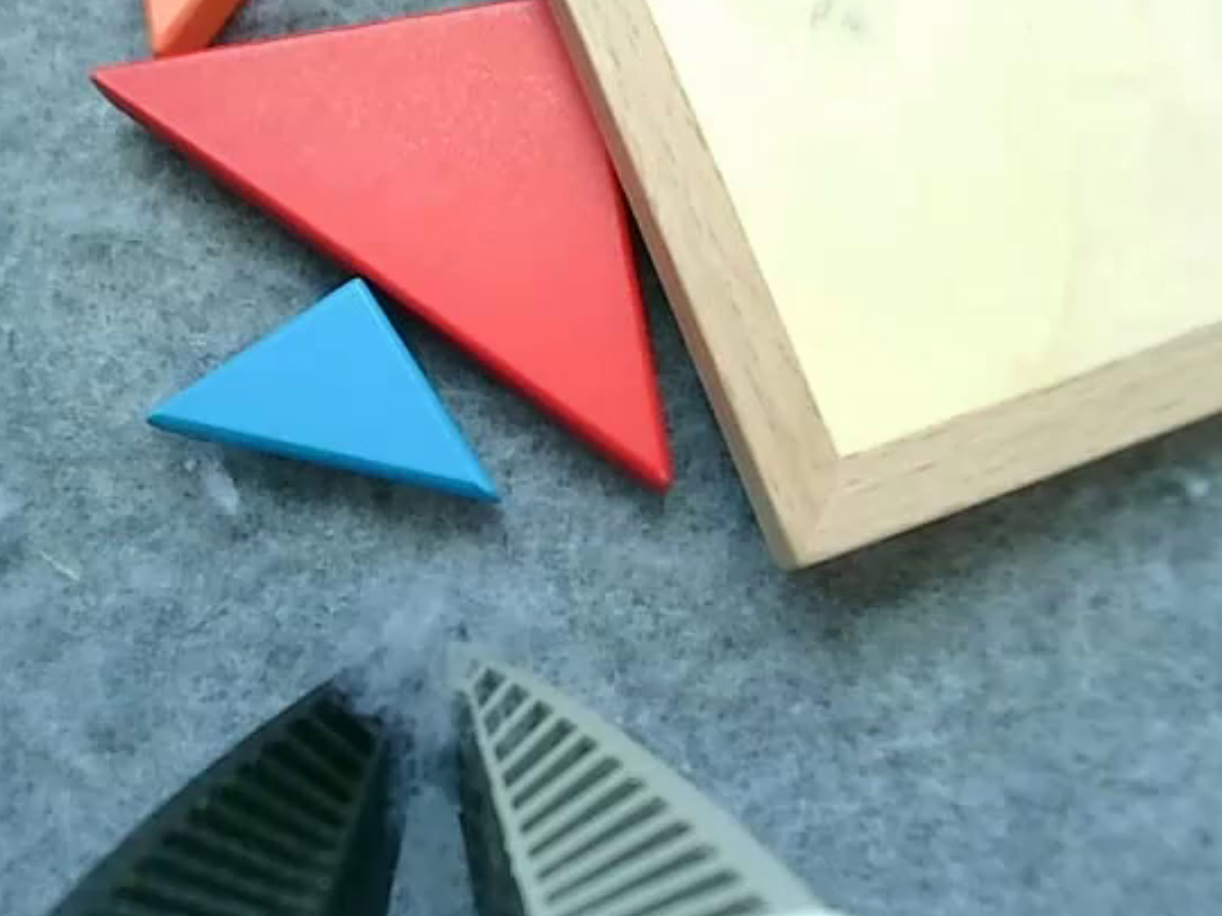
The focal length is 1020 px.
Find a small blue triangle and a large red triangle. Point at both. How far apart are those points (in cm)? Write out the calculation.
Small blue triangle: pixel (336, 397), depth ≈ 13.1 cm
Large red triangle: pixel (452, 180), depth ≈ 13.3 cm
Difference in the image plane ≈ 3.2 cm
Depth difference = 13.3 − 13.1 = 0.2 cm
Distance = √(difference in the image plane² + depth difference²) = √(3.2² + 0.2²) = 3.2 cm
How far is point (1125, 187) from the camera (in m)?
0.13
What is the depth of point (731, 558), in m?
0.13
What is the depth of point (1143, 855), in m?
0.12
